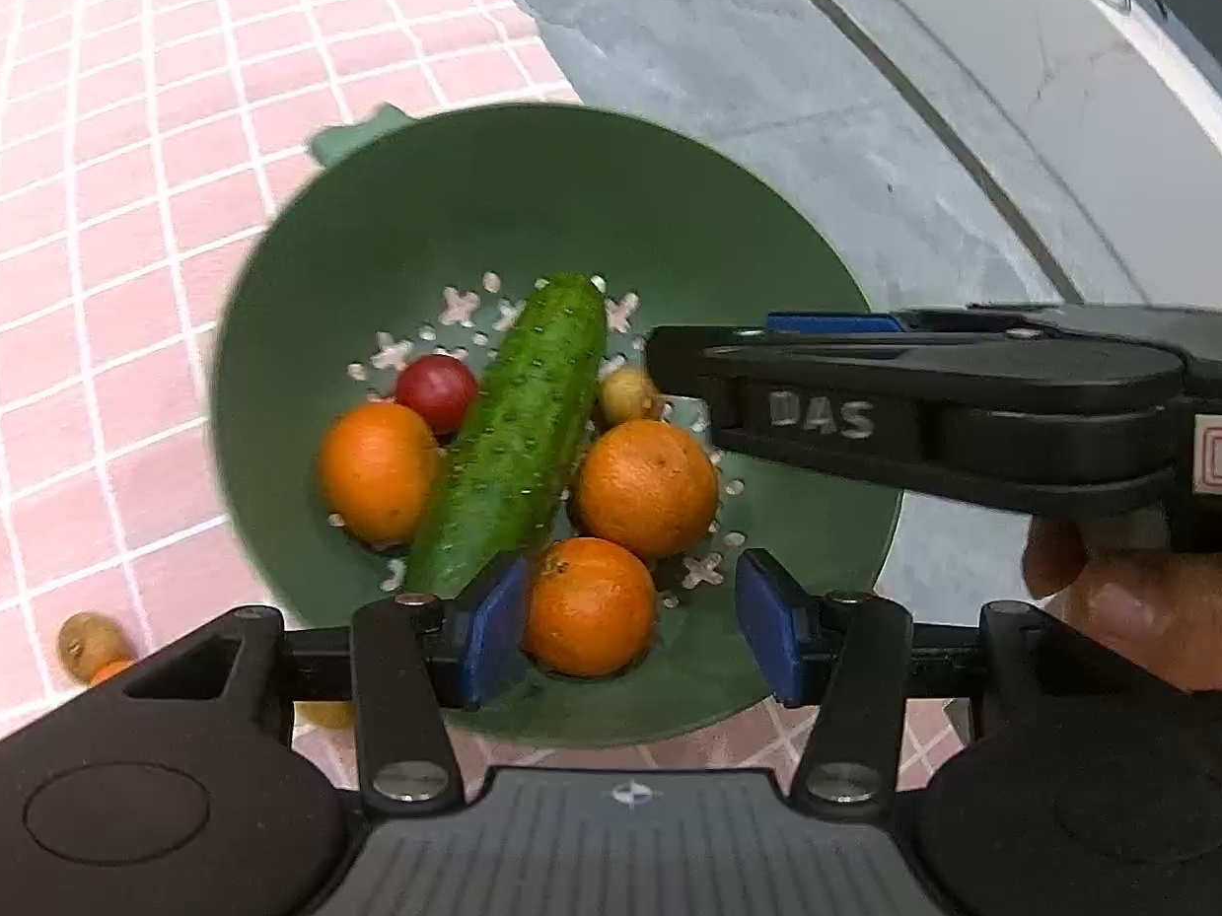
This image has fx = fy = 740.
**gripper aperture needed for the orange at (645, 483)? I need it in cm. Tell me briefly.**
Looks like 4.5 centimeters.

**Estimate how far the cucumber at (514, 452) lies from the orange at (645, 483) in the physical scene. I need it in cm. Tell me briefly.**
Close to 4.4 centimeters.

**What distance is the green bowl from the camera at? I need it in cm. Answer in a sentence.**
It's 25.5 centimeters away.

